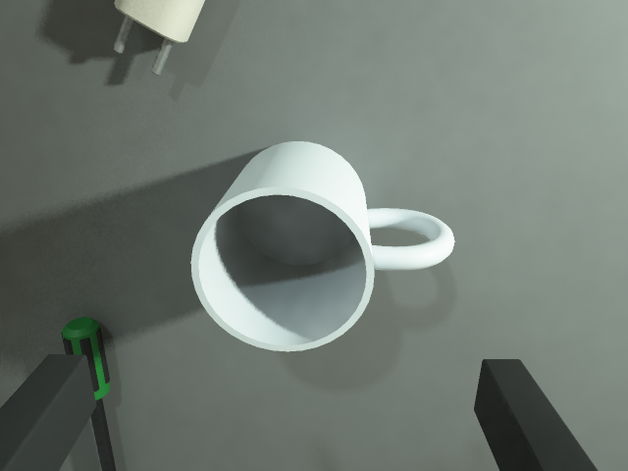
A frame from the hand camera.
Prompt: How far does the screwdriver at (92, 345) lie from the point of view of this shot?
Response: The camera's distance to the screwdriver at (92, 345) comes out to 28.7cm.

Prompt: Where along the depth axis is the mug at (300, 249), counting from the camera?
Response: From the lens, the mug at (300, 249) is about 26.9cm away.

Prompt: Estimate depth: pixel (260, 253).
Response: Pixel (260, 253) lies at roughly 26.8cm from the camera.

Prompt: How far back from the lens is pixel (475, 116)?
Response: From the lens, pixel (475, 116) is about 24.0cm away.

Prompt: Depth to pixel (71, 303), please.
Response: The distance from the camera to pixel (71, 303) is 29.6cm.

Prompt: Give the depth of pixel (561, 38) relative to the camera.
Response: Pixel (561, 38) is at a depth of 22.5cm.

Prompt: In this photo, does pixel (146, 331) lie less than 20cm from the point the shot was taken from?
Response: No

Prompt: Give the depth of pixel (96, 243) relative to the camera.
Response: From the viewpoint of this photo, pixel (96, 243) is 27.9cm away.

